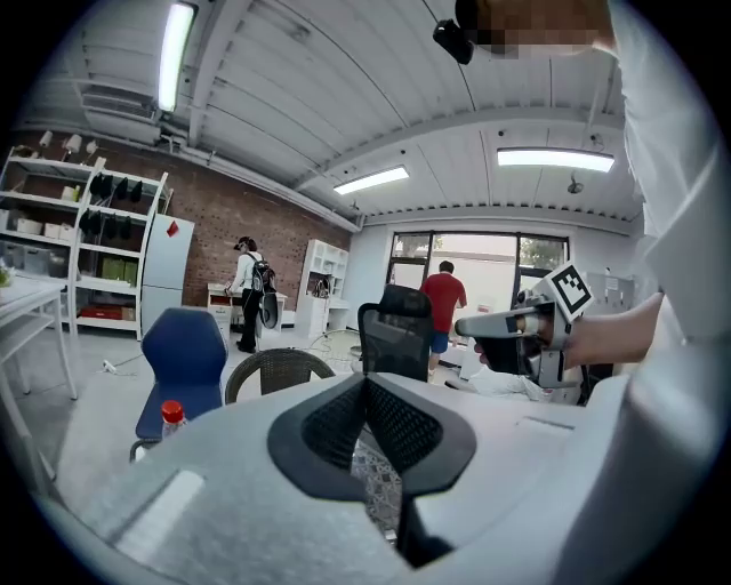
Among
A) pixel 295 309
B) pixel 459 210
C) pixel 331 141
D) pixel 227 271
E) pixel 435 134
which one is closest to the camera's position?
pixel 435 134

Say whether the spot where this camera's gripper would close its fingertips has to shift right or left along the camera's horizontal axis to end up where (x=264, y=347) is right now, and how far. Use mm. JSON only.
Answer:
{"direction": "left", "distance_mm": 1480}

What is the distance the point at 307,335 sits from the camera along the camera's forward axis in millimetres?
3208

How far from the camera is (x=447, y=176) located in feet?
7.055

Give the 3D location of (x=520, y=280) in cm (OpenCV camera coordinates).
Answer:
(276.6, -14.5, 244.2)

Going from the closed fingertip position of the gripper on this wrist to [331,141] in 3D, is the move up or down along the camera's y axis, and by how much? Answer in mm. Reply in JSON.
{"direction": "up", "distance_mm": 2014}

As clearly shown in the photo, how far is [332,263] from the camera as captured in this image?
3933 mm

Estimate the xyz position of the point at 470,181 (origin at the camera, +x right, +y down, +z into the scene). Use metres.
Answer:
(1.572, -1.610, 2.084)

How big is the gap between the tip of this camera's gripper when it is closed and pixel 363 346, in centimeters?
84.7

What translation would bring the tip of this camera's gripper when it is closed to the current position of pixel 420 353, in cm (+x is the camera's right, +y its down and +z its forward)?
(34.0, 35.0, 88.8)

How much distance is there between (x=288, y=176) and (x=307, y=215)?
0.910m

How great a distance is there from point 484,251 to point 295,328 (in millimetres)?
4178

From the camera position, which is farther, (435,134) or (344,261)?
(344,261)

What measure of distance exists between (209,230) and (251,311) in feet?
5.256

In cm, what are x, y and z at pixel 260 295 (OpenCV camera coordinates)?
(-127.4, 8.2, 192.7)

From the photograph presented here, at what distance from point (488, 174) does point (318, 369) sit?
298.2 cm

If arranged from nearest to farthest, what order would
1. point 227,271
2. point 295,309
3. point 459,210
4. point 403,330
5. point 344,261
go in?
point 403,330, point 227,271, point 459,210, point 295,309, point 344,261

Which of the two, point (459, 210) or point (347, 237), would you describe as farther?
point (347, 237)

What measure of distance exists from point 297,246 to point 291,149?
1.865 metres

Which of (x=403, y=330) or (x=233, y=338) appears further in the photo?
(x=233, y=338)

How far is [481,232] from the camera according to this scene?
9.690 ft

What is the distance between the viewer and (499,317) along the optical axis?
0.604 feet

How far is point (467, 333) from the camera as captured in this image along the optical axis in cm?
20.0

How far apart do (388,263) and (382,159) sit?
234.3cm

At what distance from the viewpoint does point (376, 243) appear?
410.6cm

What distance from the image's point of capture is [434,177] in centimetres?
224.8

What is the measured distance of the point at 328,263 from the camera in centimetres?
384.3
